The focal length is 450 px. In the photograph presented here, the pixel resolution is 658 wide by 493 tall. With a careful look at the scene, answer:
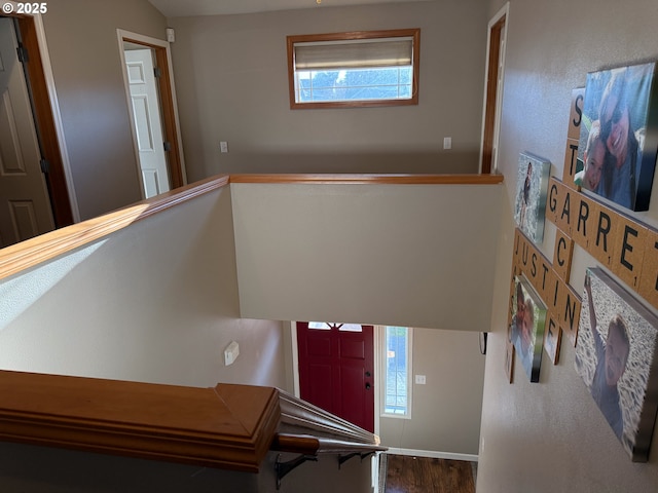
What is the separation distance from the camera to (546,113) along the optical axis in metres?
2.03

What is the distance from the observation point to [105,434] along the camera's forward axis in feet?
2.24

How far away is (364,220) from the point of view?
3.20m

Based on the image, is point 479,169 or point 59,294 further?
point 479,169

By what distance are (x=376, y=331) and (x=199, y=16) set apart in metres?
3.82

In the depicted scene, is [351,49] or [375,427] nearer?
[351,49]

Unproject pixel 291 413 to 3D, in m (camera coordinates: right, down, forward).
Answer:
(-0.08, 0.35, 0.93)

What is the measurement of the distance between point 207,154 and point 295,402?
4021 mm

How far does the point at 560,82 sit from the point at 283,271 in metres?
2.24

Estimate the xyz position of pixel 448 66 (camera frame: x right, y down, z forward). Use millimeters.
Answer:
(1060, -1597, 3967)

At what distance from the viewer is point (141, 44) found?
4.05 meters

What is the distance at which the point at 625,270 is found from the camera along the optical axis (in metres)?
1.28

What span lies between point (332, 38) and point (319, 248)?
6.79 ft

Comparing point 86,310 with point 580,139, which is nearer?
point 580,139

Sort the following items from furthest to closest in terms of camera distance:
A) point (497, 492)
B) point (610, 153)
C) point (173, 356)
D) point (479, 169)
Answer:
point (479, 169), point (497, 492), point (173, 356), point (610, 153)

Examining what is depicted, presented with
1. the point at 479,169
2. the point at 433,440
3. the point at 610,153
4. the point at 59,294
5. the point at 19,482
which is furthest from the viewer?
the point at 433,440

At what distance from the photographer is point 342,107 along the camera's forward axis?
426 cm

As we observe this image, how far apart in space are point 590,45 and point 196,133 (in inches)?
151

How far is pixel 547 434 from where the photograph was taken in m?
1.99

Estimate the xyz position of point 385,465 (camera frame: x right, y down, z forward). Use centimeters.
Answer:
(67, 264, 539)

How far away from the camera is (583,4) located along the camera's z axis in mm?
1635

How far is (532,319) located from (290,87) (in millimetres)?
3142

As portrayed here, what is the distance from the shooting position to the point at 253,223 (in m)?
3.36
